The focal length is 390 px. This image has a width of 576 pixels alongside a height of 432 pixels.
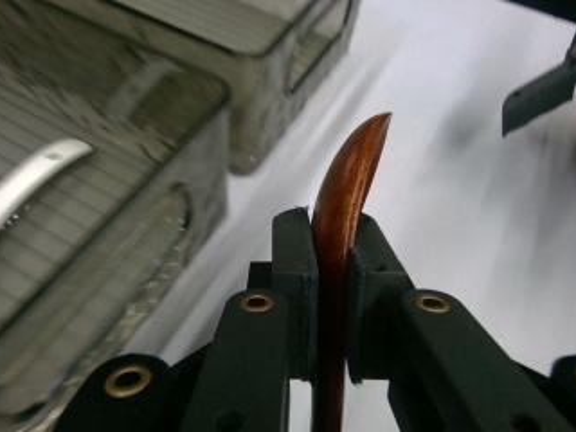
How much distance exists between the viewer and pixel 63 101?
21.6 centimetres

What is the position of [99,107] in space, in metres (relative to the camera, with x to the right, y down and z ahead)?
(-0.099, -0.057, 0.204)

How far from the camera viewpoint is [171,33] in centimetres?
14.9

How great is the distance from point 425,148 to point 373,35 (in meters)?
0.114

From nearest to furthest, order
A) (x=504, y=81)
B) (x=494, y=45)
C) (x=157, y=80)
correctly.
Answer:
1. (x=157, y=80)
2. (x=504, y=81)
3. (x=494, y=45)

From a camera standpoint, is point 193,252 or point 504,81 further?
point 504,81

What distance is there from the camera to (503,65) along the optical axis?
0.980ft

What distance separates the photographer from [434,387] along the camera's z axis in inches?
2.16

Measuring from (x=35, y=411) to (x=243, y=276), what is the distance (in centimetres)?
9.3

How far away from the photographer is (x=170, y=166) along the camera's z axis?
0.118 metres

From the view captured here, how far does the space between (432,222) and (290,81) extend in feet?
0.352

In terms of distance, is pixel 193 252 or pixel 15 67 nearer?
pixel 193 252

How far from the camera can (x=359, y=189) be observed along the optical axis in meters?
0.089

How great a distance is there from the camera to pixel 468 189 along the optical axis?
23.0cm

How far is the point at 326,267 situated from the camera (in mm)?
87

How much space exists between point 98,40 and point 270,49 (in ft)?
0.240

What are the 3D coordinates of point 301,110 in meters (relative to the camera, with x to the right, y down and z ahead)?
(0.008, -0.067, 0.248)
